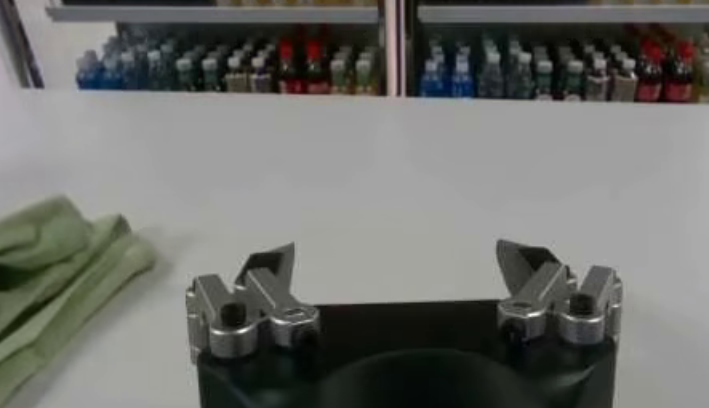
- depth to the spot at (368,296) (cm): 33
- nearer of the spot at (706,172) and the spot at (2,48): spot at (706,172)
- the spot at (344,205) compared to the spot at (18,322), nearer: spot at (18,322)
- distance from camera to the spot at (47,186) (cm): 47
- camera depth of the spot at (116,77) (cm): 153
- est. distance the spot at (706,172) to the spot at (344,205) (cm): 31
